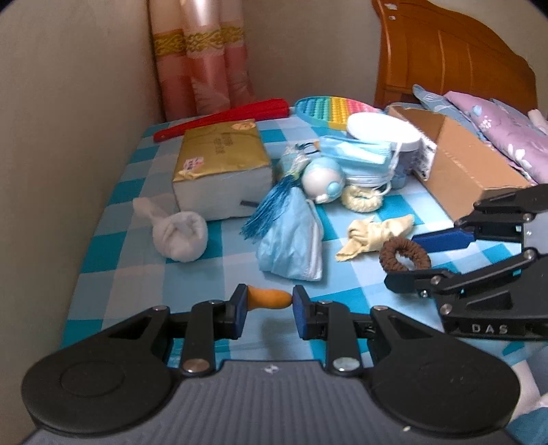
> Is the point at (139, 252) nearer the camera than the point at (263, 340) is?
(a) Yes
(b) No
(b)
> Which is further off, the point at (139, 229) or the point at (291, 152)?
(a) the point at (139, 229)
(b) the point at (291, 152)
(b)
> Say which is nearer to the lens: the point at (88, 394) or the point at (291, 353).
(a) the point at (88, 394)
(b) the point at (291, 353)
(a)
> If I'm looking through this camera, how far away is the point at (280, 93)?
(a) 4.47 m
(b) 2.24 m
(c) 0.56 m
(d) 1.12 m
(d)
